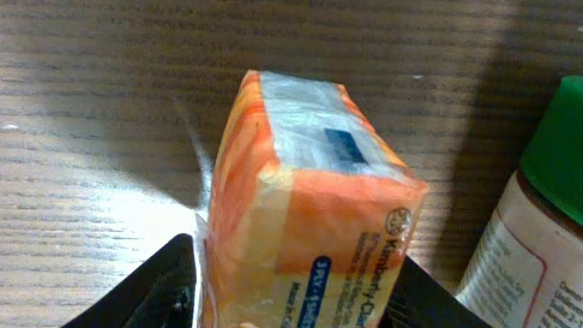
sensor-to-jar distance (centimetres):
7.3
sideways alignment to the jar (centimetres):
right: 5.5
